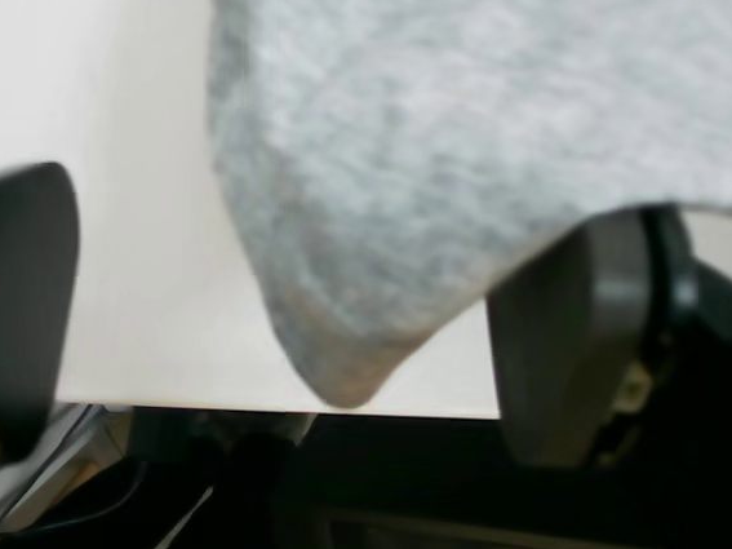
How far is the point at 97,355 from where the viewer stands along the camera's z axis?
0.22 m

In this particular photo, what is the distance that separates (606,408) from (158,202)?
142 millimetres

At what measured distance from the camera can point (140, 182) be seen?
19.0cm

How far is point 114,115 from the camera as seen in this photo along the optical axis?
0.18 metres

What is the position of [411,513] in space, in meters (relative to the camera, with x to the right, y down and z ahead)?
(0.033, 0.181, 0.546)

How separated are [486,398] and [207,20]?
0.381ft

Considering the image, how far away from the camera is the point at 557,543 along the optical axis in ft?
1.66

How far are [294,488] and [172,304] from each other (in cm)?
42.9

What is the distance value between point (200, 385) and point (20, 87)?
0.334ft

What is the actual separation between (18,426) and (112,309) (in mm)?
129

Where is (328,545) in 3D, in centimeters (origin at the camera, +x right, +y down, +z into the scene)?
(-3.3, 22.3, 58.6)

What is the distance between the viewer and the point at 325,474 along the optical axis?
0.60m

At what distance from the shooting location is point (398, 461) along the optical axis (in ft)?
1.93

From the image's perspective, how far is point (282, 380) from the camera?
0.20m

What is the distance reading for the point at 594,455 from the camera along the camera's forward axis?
0.09 metres

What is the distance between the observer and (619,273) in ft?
0.25

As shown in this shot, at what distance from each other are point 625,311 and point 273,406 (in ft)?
0.46

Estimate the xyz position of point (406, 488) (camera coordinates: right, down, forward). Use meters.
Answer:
(0.030, 0.169, 0.565)
